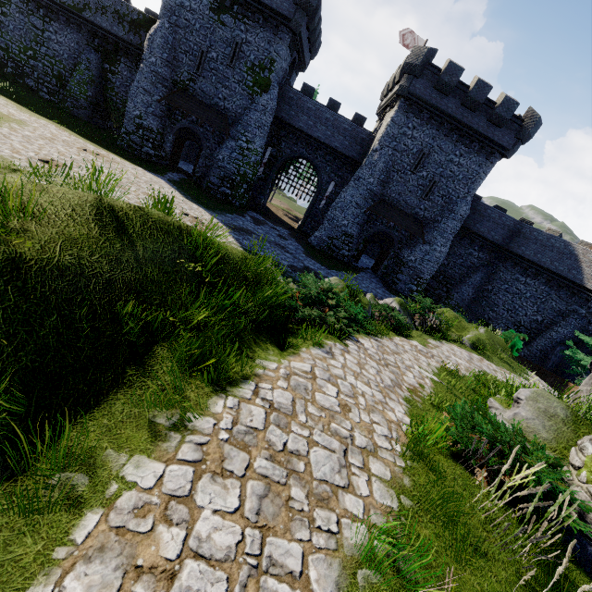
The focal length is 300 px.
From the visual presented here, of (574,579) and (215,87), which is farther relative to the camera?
(215,87)

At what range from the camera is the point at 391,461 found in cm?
409

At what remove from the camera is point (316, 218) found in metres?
31.3

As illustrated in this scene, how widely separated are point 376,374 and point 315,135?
89.1ft

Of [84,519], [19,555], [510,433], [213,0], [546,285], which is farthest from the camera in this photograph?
[546,285]

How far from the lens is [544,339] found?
24141 millimetres

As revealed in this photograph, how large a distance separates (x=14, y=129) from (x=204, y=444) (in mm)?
22900

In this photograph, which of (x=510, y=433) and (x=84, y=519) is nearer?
(x=84, y=519)

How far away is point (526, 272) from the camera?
26891 millimetres

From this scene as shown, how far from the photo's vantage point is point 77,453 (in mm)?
2668

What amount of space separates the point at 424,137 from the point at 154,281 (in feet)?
90.2

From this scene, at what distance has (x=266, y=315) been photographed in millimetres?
6223

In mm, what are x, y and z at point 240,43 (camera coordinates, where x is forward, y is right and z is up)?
(23234, -4393, 19786)

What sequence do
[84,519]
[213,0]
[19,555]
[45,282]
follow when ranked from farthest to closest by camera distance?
[213,0] → [45,282] → [84,519] → [19,555]

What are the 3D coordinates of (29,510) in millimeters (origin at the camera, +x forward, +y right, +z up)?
(2211, -1993, -1599)

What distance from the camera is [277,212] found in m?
36.1

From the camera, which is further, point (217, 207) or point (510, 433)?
point (217, 207)

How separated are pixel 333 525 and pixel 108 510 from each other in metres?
2.05

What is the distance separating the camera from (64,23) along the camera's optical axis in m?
26.3

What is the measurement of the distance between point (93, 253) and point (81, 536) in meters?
2.89

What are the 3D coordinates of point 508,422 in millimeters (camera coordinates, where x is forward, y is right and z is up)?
(5715, 4099, -2438)

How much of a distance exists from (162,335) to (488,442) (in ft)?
17.3

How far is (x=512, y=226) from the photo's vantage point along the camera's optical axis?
27.7 metres
